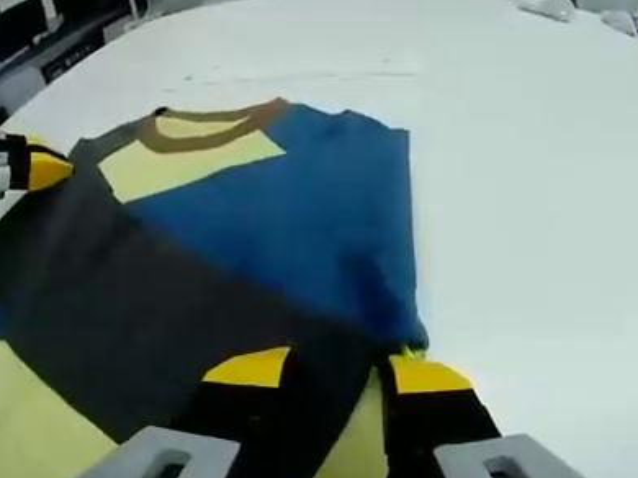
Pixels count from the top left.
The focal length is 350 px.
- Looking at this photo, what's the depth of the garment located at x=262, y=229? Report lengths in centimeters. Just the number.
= 17
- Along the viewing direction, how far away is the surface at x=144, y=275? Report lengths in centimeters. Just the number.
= 16
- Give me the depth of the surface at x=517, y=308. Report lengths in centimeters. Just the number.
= 13
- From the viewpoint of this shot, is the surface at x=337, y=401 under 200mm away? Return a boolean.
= True
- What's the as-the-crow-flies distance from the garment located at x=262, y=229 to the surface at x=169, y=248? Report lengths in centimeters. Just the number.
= 5
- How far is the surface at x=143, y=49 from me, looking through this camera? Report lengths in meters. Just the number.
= 0.52
